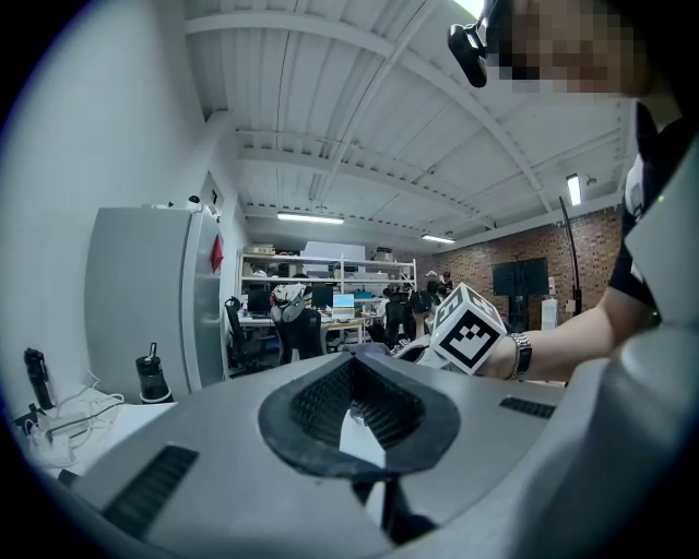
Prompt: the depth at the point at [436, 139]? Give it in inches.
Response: 58.5

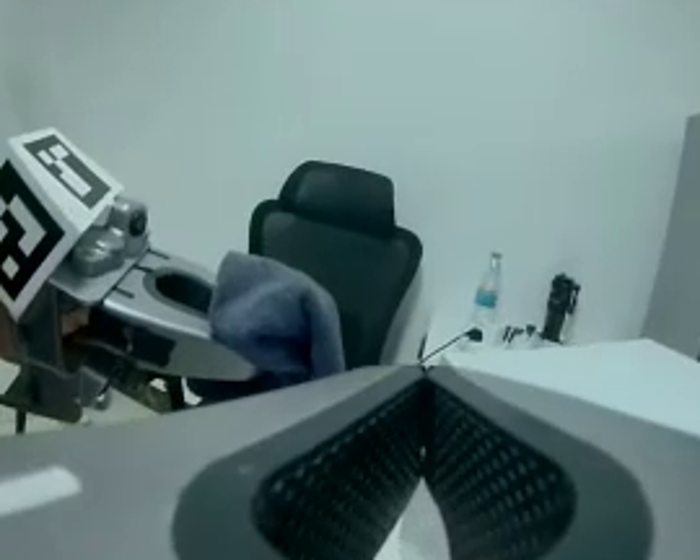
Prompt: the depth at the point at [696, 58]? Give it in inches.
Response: 30.6

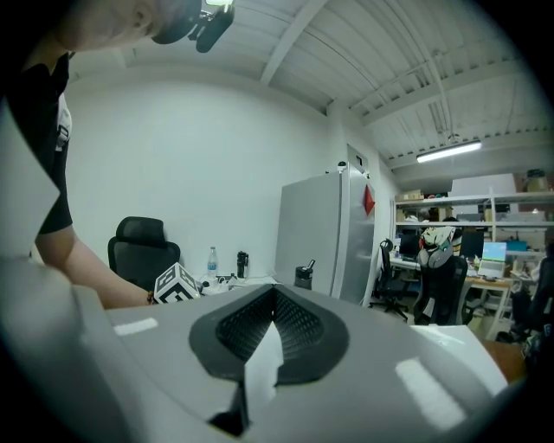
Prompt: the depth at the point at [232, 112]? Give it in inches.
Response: 36.9

